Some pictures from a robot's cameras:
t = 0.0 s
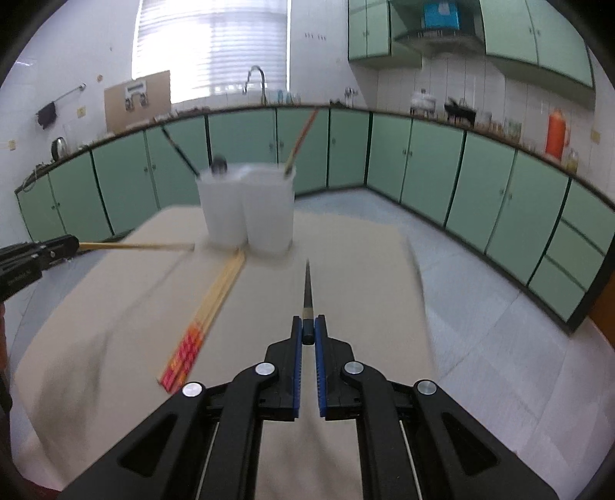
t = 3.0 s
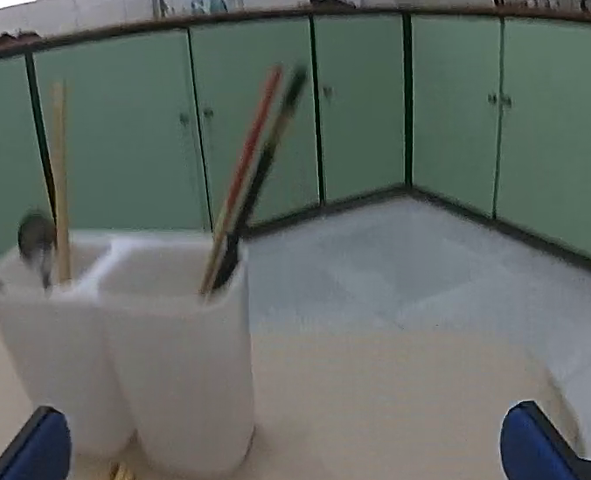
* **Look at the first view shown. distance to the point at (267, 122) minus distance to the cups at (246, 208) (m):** 1.1
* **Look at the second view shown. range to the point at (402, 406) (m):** 0.3
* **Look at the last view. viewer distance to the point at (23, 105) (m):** 1.4
